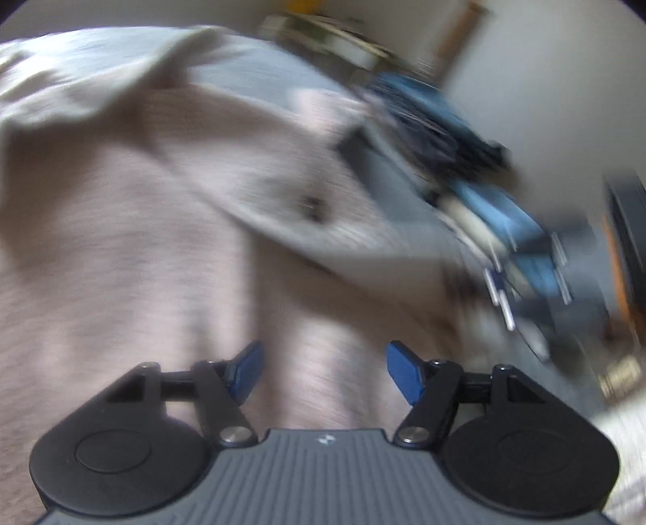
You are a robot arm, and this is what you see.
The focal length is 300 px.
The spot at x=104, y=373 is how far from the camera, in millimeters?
135 millimeters from the camera.

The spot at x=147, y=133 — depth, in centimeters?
I'd say 26.3 centimeters.

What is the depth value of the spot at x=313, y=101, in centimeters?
Looks like 49.0 centimeters.

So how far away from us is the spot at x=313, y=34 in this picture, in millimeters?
It's 1381 millimeters away.

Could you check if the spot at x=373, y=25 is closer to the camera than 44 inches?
No

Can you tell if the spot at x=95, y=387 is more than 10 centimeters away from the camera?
Yes

